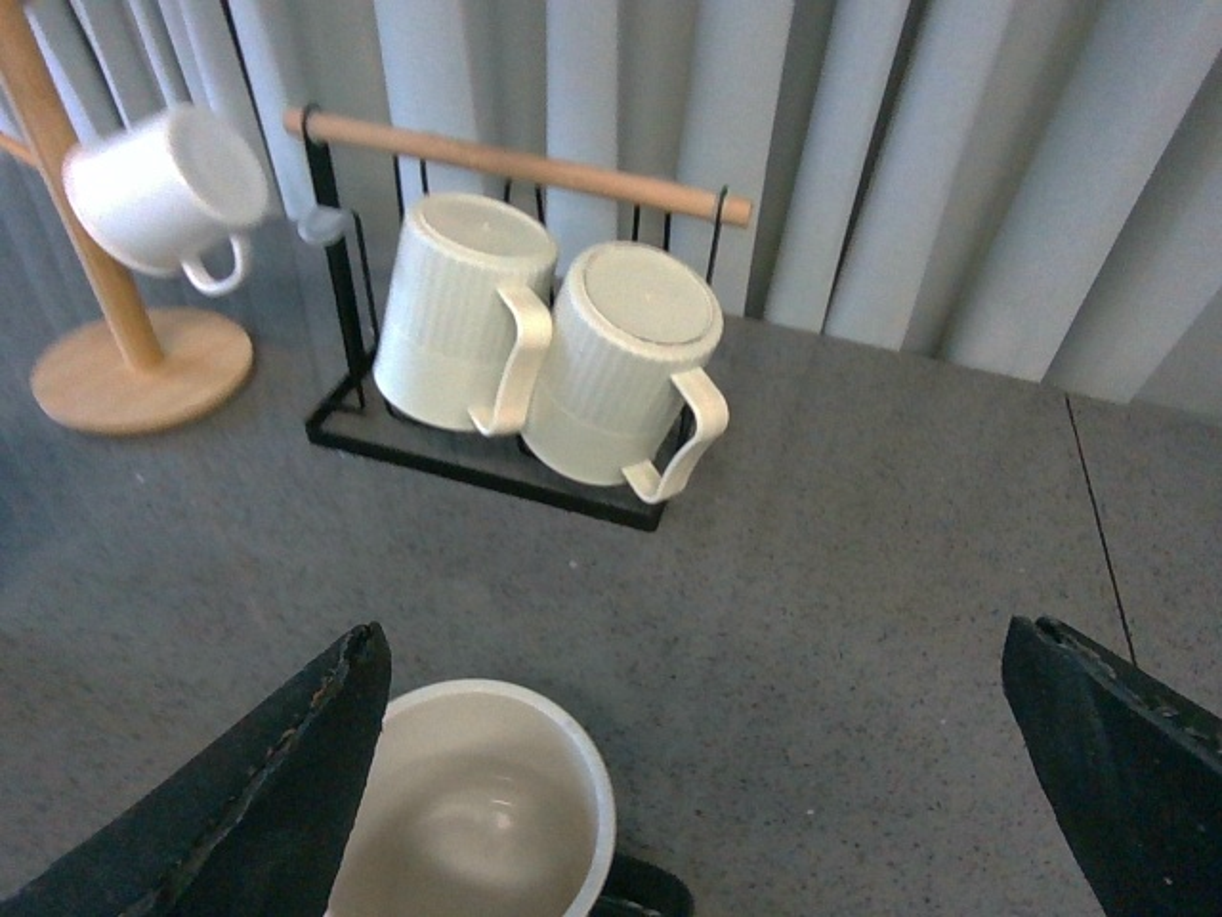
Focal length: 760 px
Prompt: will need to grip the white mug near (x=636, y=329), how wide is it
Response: Roughly 82 mm

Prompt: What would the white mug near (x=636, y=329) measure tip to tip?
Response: Roughly 121 mm

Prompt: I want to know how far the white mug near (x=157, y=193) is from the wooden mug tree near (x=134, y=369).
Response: Roughly 161 mm

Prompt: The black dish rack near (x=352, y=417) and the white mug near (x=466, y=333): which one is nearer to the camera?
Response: The white mug

